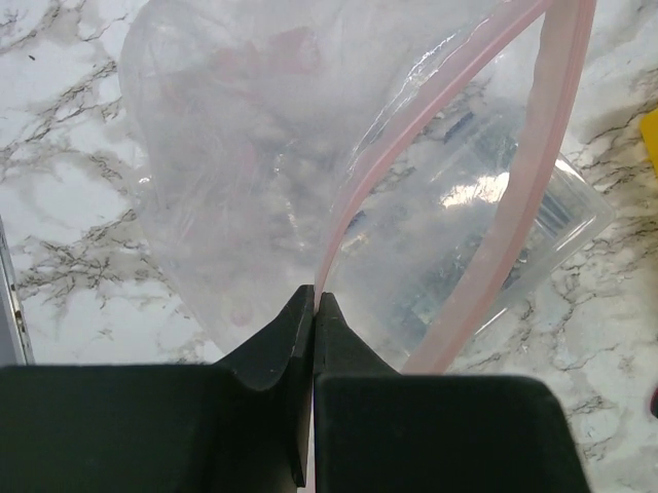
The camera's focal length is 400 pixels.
- What's the straight distance from the spot at (520,267) over to the spot at (478,240), in inches?
- 1.7 inches
- Of the spot at (615,161) and the spot at (48,100), which has the smaller depth?
- The spot at (615,161)
- Please tell me the depth of the spot at (478,240) as seen from the camera. (in inches)
- 14.2 inches
- Is the spot at (35,15) more in the foreground than the spot at (579,211)? Reply YES or NO.
- NO
- How far into the scene is the spot at (520,267), counting from the camera, in inches?
- 14.1 inches
- If I'm looking through this camera, how far away is the spot at (131,306), in inches?
- 15.9 inches
